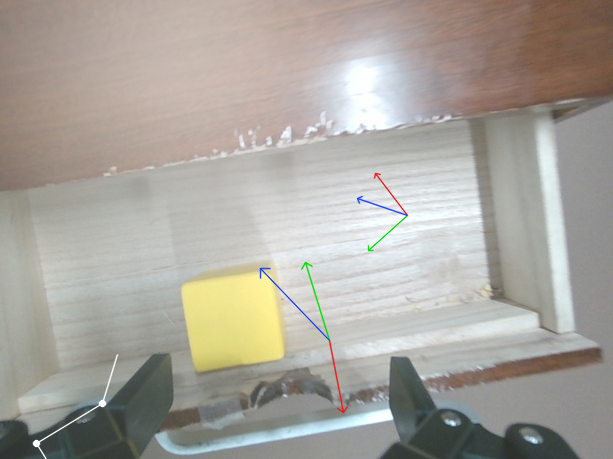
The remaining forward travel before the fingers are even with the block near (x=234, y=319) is 3.2 cm.
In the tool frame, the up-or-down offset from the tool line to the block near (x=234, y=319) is 1.0 cm up.
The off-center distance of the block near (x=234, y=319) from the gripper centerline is 2.8 cm left.
